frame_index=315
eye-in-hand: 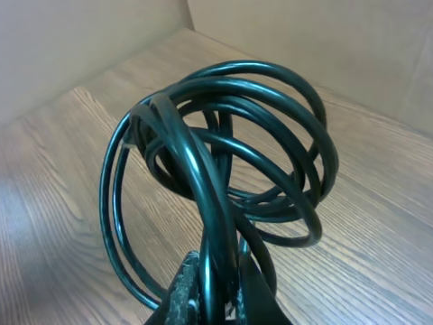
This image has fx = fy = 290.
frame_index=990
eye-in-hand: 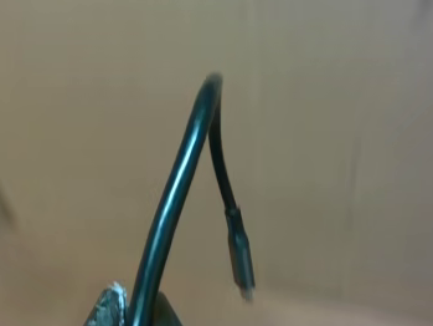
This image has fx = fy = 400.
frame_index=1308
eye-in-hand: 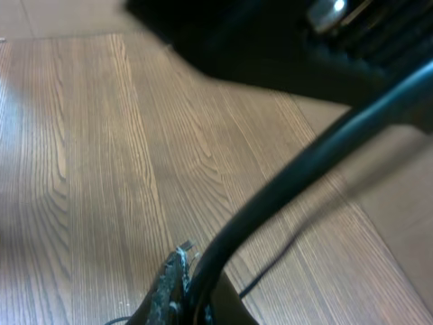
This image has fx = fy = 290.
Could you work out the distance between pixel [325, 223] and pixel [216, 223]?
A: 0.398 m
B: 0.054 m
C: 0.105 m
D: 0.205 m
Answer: D
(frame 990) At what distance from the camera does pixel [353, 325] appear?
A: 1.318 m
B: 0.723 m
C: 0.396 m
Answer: B
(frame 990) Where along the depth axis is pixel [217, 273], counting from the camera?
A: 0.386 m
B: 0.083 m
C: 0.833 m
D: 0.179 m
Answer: C
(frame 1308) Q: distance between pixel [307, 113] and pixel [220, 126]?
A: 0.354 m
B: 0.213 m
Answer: B
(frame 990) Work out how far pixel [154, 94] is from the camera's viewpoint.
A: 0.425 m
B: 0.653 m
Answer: B
